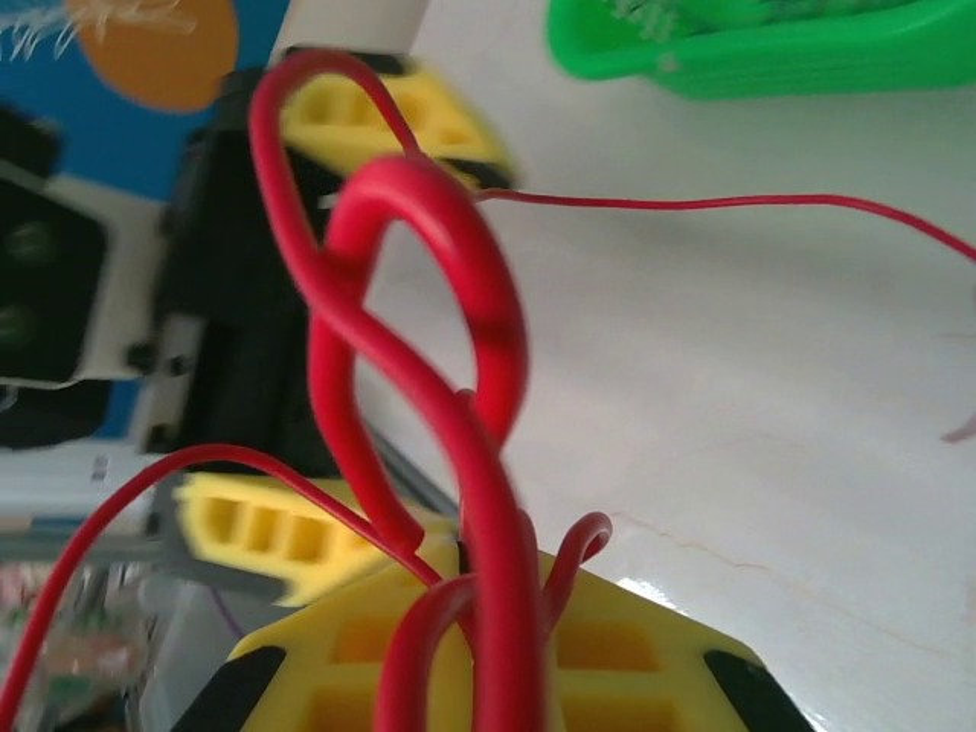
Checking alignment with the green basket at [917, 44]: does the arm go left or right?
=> The answer is right.
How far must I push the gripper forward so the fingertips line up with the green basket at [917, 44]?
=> Something like 6.8 in.
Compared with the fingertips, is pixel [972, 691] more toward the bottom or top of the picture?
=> Pixel [972, 691] is closer to the bottom edge than the fingertips.
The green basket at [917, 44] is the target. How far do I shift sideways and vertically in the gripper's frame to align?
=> It's 6.0 in to the right and 3.1 in up.
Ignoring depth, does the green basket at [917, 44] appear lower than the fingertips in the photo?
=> No.
